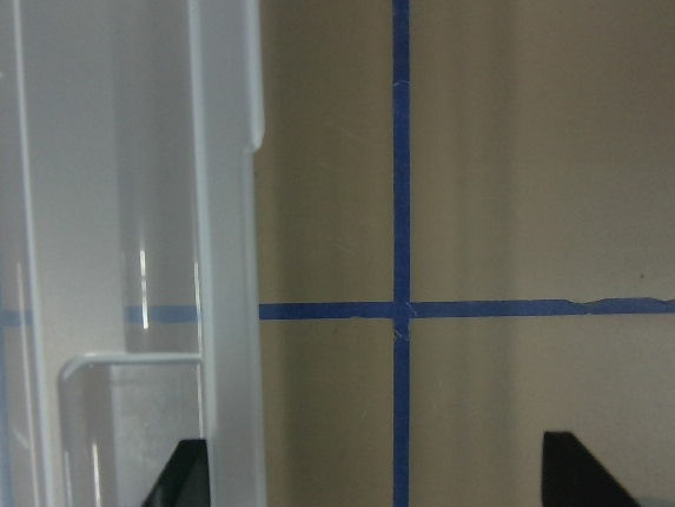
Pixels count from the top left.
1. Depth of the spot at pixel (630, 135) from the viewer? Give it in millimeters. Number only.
331
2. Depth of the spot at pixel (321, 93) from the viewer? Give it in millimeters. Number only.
321
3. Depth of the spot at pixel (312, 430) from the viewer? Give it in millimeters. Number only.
339
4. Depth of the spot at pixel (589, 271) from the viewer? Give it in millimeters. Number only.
337
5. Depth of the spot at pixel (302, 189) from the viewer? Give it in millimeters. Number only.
326
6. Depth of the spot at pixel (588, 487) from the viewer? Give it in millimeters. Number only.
120
